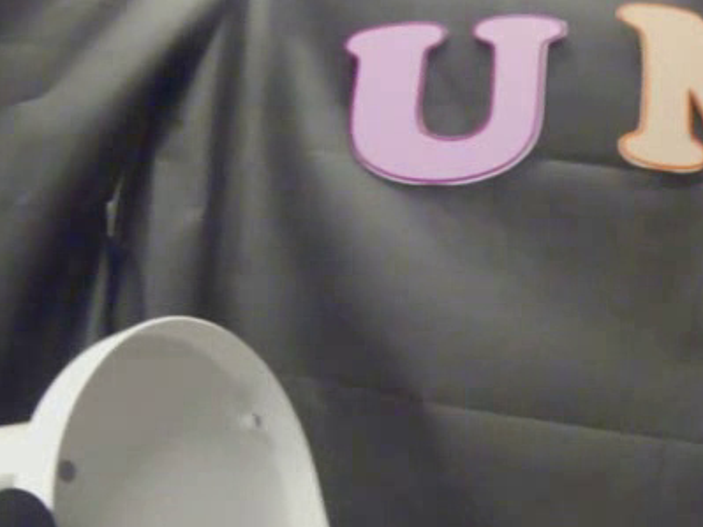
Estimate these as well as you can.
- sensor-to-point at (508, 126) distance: 28.5 inches
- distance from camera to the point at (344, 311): 29.6 inches
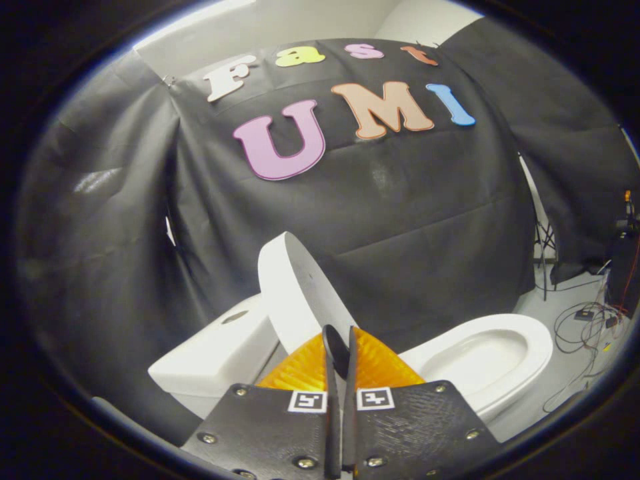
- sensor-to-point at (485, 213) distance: 26.1 inches
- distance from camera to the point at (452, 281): 26.3 inches
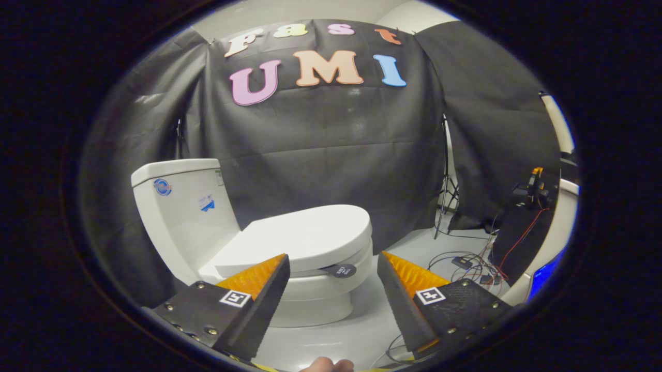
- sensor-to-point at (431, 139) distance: 33.2 inches
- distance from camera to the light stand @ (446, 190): 39.6 inches
